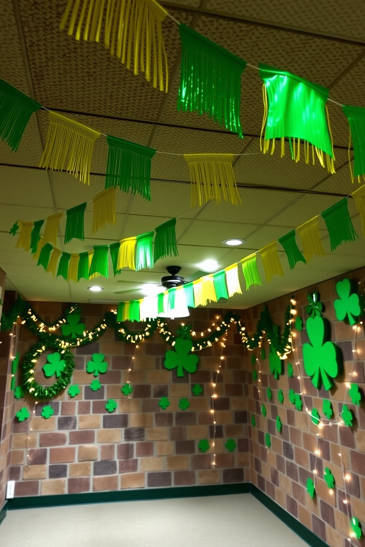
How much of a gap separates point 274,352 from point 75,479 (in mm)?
2449

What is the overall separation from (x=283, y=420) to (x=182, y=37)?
12.3 ft

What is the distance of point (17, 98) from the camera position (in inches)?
32.9

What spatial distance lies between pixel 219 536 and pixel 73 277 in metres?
2.76

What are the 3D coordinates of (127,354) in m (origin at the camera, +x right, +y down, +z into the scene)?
(-0.63, 0.93, 4.56)

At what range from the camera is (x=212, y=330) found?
4.81 meters

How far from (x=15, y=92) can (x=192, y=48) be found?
0.40 metres

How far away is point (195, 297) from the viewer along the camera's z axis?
225 cm

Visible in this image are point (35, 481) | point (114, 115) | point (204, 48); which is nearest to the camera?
point (204, 48)

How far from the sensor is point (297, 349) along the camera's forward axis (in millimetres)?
3621

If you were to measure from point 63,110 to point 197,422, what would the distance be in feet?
13.4

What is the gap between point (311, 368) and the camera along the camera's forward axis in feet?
11.0

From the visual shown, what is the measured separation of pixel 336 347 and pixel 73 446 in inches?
115

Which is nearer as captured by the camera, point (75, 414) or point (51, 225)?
point (51, 225)

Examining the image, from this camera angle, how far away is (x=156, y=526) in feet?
11.7

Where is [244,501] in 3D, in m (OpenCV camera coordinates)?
(0.65, 2.41, 4.17)

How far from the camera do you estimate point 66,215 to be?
186cm

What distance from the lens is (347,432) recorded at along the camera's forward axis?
9.40 ft

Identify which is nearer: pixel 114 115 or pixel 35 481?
pixel 114 115

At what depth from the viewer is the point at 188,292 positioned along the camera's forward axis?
2332 mm

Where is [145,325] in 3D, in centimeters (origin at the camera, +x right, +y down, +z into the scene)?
(-43, 60, 462)

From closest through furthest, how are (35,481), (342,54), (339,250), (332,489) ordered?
(342,54) → (339,250) → (332,489) → (35,481)
